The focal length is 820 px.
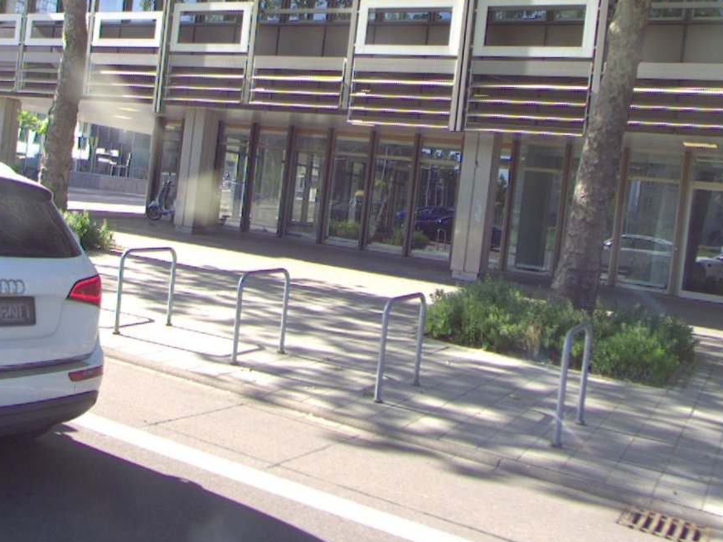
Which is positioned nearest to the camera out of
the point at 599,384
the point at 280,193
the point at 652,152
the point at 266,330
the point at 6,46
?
the point at 599,384

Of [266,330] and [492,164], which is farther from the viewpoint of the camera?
[492,164]

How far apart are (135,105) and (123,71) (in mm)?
948

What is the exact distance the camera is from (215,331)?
9.27 m

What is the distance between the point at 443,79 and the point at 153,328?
397 inches

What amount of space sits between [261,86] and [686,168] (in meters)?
9.56

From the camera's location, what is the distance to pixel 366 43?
17511 mm

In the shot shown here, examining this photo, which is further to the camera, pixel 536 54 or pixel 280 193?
pixel 280 193

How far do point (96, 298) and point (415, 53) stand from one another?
13206 mm

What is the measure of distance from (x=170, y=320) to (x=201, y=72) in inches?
471

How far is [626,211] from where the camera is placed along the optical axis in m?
18.7

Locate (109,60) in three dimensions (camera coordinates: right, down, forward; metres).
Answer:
(-6.30, -5.04, 19.70)

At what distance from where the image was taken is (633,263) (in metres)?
23.4

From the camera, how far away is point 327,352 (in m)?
8.76

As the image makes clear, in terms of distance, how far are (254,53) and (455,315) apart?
981 centimetres

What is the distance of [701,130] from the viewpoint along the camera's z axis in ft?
49.0

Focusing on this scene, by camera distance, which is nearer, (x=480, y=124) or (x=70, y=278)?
(x=70, y=278)

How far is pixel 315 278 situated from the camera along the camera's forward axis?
14.9 metres

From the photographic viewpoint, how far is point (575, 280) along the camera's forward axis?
36.0 feet

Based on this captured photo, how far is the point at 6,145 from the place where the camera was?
77.8 feet

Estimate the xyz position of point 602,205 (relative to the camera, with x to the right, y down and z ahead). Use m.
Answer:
(3.08, -0.82, 10.77)

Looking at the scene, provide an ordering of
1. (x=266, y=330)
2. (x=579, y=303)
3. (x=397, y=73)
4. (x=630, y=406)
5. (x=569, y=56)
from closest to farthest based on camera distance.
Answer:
(x=630, y=406) < (x=266, y=330) < (x=579, y=303) < (x=569, y=56) < (x=397, y=73)

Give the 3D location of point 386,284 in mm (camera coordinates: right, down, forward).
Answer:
(443, 237, 15445)
